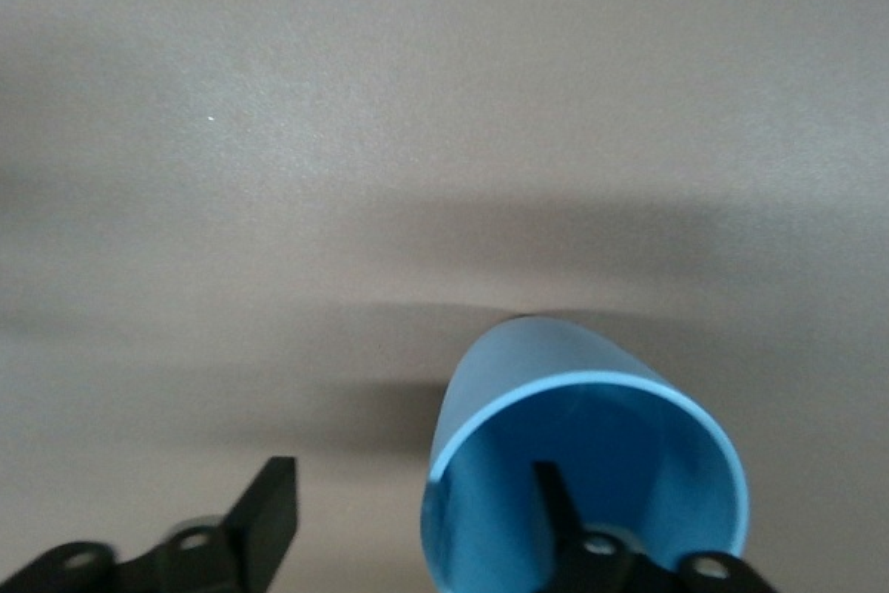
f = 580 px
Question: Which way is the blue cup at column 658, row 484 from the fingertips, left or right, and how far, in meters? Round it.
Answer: 0.08 m right

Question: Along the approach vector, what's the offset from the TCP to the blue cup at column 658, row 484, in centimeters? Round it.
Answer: around 2 cm

